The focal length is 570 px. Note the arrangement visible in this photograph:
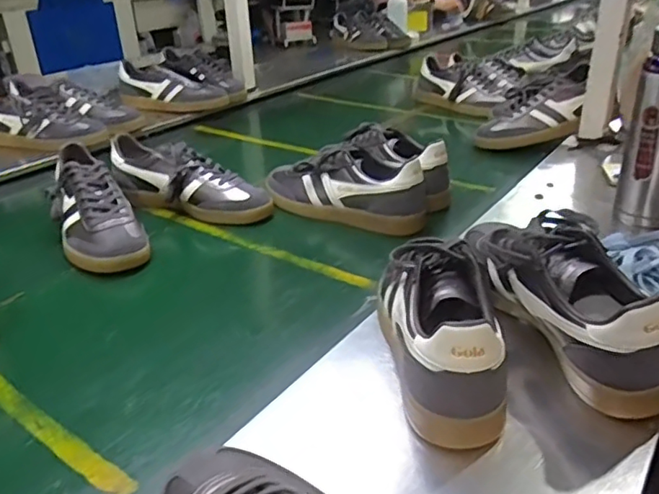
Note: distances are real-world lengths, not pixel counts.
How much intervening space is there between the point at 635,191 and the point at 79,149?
0.80m

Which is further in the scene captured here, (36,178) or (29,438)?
(36,178)

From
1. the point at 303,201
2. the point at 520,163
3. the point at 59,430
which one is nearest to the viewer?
the point at 59,430

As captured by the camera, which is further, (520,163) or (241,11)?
(241,11)

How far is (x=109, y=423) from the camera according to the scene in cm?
49.3

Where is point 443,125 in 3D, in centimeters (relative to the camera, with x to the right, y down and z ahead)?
(29.0, -30.8, 143.5)

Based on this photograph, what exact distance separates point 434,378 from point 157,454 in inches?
9.22

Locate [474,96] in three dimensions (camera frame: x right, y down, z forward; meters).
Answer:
(0.353, -0.369, 1.384)

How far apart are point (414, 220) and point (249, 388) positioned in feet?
1.24

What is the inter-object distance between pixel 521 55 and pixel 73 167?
133.2cm

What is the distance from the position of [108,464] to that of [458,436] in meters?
0.28

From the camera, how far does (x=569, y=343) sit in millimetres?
453

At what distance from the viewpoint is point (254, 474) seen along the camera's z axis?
1.116 feet

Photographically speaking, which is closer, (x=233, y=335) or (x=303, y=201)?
(x=233, y=335)

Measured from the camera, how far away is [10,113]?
110.2 centimetres

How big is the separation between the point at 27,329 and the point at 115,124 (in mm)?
647

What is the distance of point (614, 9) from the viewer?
2.914ft

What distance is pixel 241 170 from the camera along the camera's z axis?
62.16 inches

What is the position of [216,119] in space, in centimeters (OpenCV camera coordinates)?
(-27.6, -31.2, 138.8)

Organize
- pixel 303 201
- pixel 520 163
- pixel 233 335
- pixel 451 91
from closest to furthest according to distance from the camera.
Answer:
pixel 233 335
pixel 303 201
pixel 520 163
pixel 451 91

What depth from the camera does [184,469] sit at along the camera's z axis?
1.180ft

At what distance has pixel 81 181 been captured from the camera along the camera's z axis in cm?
77.8

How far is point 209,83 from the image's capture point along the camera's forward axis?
4.558 ft
